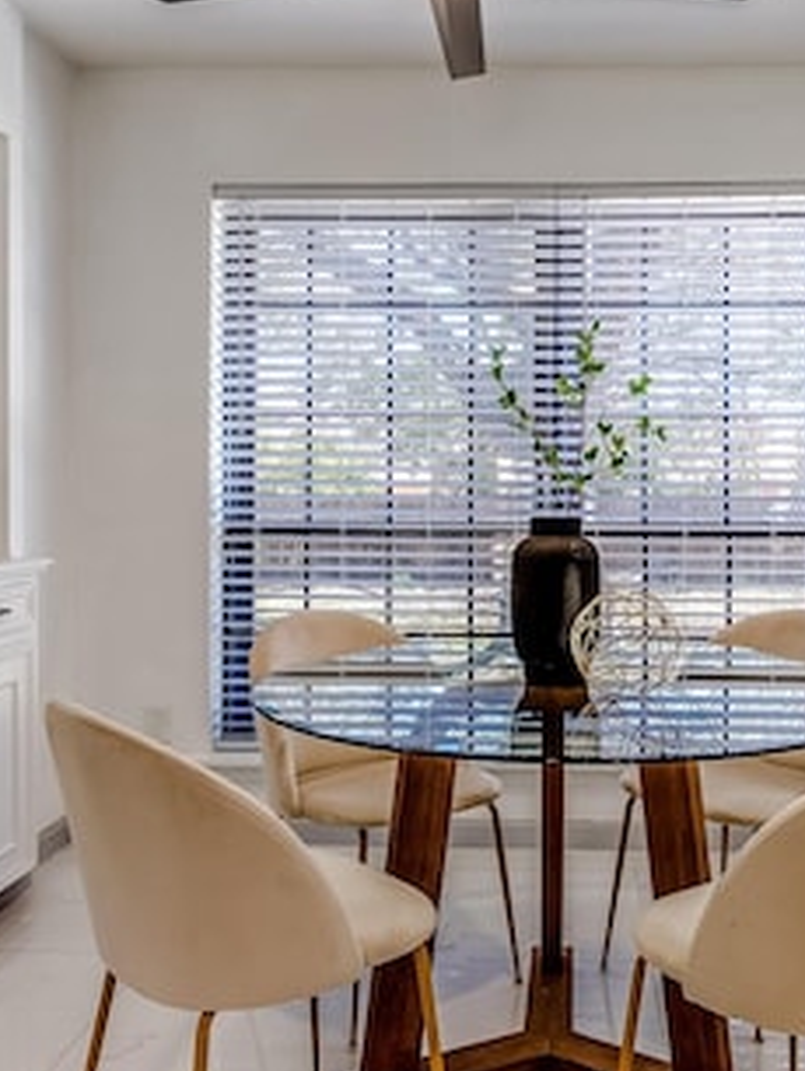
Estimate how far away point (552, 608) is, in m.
2.254
